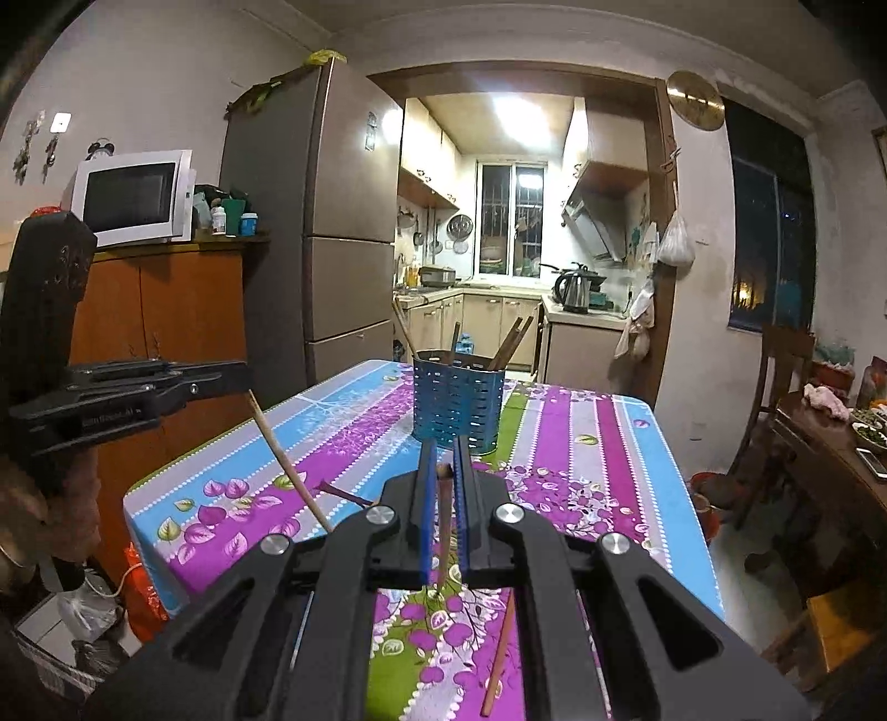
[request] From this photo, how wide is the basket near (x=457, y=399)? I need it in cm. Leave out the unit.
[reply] 14.0
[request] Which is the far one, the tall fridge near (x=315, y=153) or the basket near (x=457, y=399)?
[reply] tall fridge
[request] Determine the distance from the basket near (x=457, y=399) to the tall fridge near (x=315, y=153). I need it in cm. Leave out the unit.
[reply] 94.6
